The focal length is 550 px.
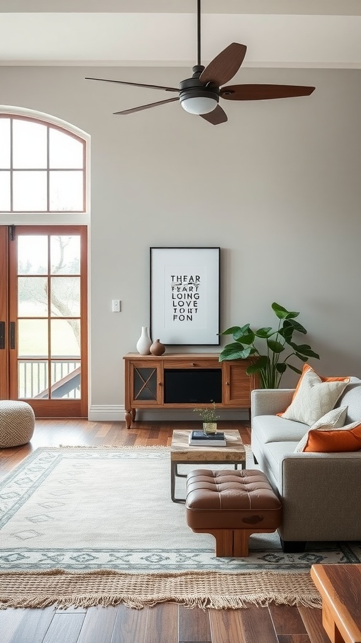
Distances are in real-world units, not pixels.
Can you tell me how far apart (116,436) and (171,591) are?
2965 millimetres

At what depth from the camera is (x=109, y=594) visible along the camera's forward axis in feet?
7.91

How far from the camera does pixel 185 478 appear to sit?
4012 mm

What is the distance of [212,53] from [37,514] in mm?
4552

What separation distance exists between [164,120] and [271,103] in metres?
1.14

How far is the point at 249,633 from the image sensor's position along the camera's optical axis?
7.04ft

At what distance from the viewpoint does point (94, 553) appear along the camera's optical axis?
2807mm

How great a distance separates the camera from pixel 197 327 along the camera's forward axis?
5.93 meters

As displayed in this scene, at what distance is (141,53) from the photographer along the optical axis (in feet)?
18.4

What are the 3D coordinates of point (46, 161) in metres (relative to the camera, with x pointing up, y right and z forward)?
(1.74, -1.47, 6.06)

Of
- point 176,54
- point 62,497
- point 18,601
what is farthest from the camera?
point 176,54

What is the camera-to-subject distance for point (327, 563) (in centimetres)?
271

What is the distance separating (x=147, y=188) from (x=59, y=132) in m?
1.17

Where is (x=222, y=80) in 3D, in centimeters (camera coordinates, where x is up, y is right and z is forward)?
(130, 23, 300)

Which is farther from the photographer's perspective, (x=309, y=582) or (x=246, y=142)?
(x=246, y=142)

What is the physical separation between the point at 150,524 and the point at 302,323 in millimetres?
3352

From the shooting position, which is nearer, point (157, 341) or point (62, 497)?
point (62, 497)

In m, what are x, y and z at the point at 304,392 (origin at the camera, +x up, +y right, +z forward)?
(-0.52, 0.90, 4.04)

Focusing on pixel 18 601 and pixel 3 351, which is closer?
pixel 18 601

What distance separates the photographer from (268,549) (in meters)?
2.88

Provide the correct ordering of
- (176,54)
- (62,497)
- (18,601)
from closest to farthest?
1. (18,601)
2. (62,497)
3. (176,54)

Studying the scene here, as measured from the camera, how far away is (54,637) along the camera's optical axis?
2.12 metres

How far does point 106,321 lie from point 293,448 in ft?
10.1
